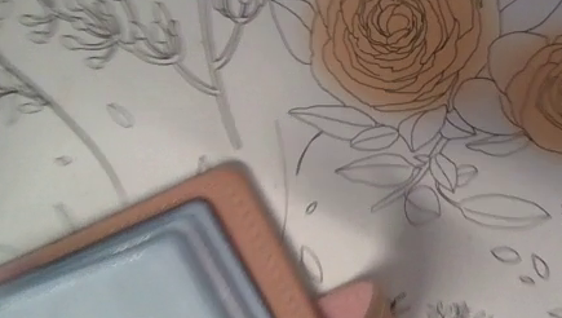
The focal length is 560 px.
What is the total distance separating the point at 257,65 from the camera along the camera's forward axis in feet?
0.415

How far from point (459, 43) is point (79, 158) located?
0.094 meters

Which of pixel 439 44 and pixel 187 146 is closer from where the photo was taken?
pixel 439 44

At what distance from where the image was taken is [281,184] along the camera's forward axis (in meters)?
0.134

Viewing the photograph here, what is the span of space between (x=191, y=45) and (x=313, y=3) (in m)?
0.029

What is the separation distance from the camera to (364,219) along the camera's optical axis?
5.16 inches

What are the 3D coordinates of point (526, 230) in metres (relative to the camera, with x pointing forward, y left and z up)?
(0.122, -0.057, -0.017)

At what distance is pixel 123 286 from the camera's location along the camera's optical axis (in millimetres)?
152

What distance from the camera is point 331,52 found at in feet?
0.399

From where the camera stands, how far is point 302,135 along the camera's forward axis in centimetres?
12.9

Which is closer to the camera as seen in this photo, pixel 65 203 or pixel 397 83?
pixel 397 83

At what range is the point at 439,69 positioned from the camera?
11.7 cm

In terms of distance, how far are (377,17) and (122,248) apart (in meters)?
0.086

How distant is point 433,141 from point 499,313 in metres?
0.047

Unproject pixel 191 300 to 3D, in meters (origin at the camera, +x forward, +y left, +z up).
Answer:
(0.148, 0.022, -0.036)

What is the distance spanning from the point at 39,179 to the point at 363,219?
81 millimetres

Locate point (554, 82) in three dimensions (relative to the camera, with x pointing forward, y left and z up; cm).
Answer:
(11.1, -5.9, 1.7)

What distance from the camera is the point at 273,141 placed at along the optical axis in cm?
13.1

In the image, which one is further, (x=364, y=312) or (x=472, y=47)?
(x=364, y=312)

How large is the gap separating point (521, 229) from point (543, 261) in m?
0.010

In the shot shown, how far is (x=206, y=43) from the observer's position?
128 millimetres
